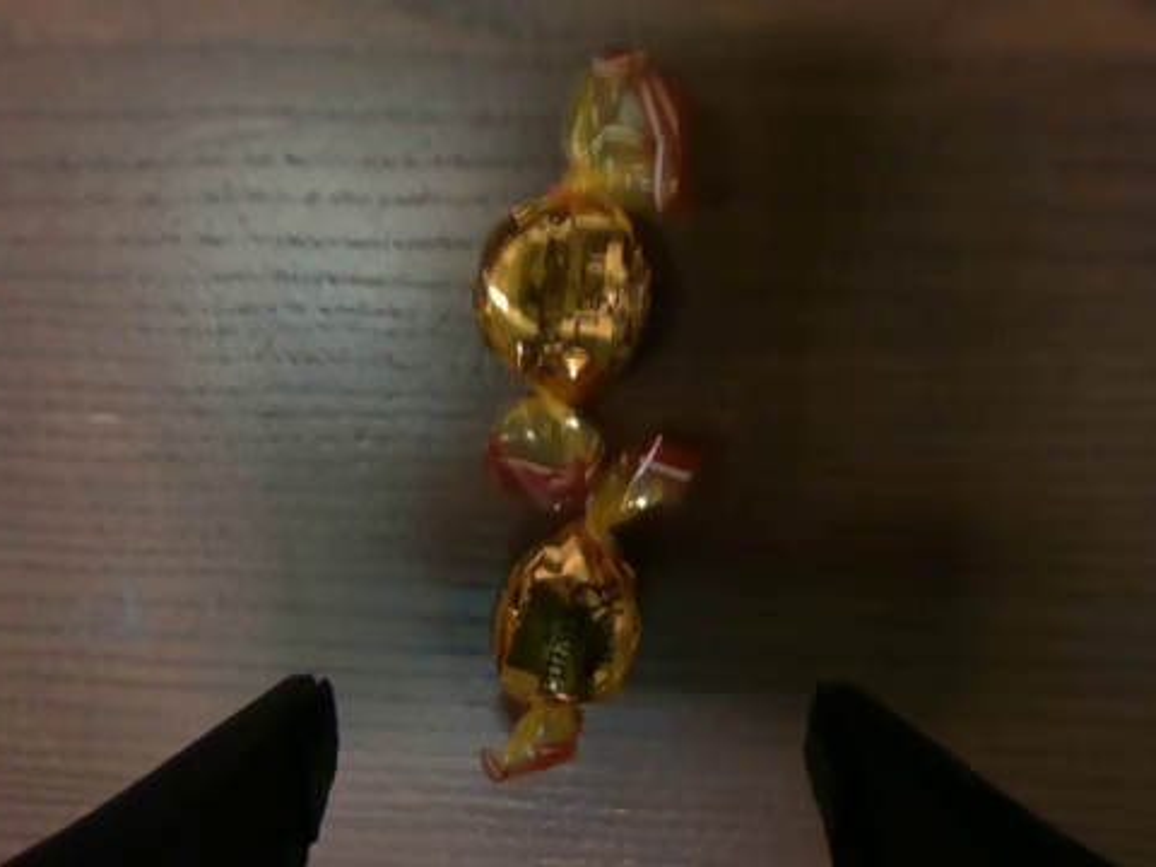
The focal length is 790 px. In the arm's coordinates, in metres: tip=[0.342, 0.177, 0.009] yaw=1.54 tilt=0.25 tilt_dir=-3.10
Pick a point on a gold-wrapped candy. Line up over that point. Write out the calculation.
Gold-wrapped candy: pixel (567, 610)
Spot straight below the gripper: (586, 638)
Offset right in the picture ≈ -0.002 m
Offset up in the picture ≈ 0.004 m
Picture right, in the arm's axes = (cos(yaw), sin(yaw)) = (cos(1.54), sin(1.54)) = (0.031, 1.000)
Picture up, in the arm's axes = (-sin(yaw), cos(yaw)) = (-1.000, 0.031)
Move = offset right × picture right + offset up × picture up = -0.002 × (0.031, 1.000) + 0.004 × (-1.000, 0.031) = (-0.004, -0.002) m
Goal = tip + move = (0.342, 0.177) + (-0.004, -0.002) = (0.338, 0.175) m
Distance to move = √((-0.004)² + (-0.002)²) = 0.004 m
Lined up before moving (within 0.02 m)? 0.004 < 0.02, so yes
